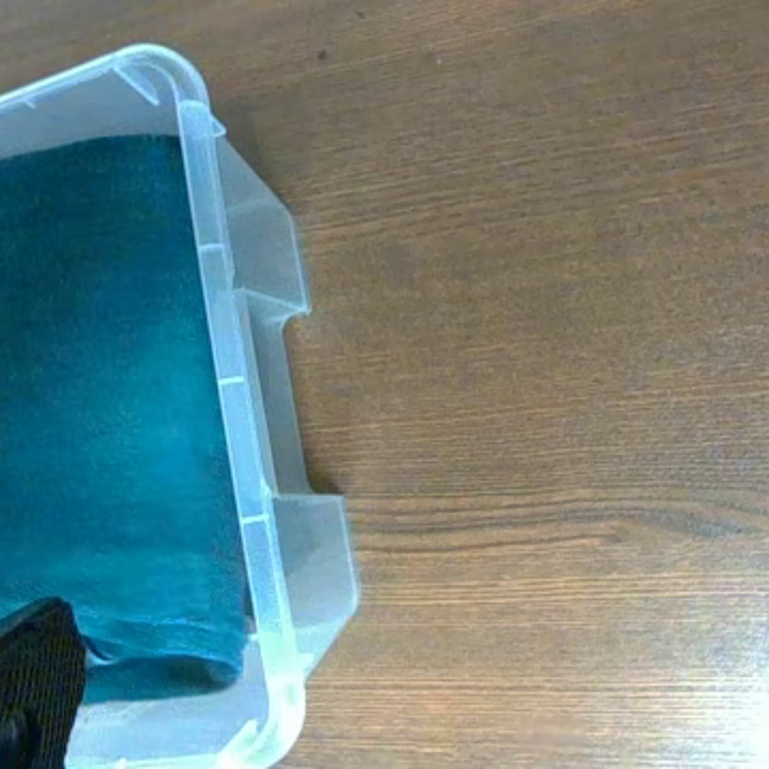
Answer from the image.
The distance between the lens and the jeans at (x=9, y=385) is 28.6 cm.
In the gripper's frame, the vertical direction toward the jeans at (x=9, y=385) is down.
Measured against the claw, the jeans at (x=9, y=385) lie left.
